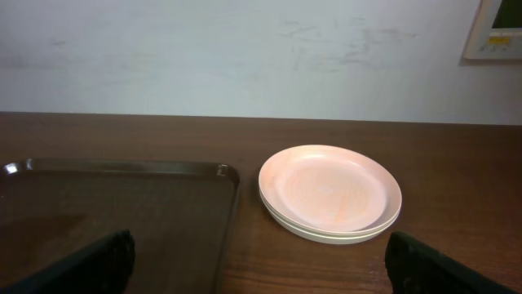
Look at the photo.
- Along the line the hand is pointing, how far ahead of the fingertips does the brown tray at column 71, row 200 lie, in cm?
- 23.6 centimeters.
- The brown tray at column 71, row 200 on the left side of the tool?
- Yes.
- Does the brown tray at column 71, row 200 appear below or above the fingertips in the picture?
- Above.
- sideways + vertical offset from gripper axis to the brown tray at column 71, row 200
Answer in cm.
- Left 27.0 centimeters / down 15.6 centimeters.
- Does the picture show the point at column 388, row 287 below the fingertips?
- Yes.
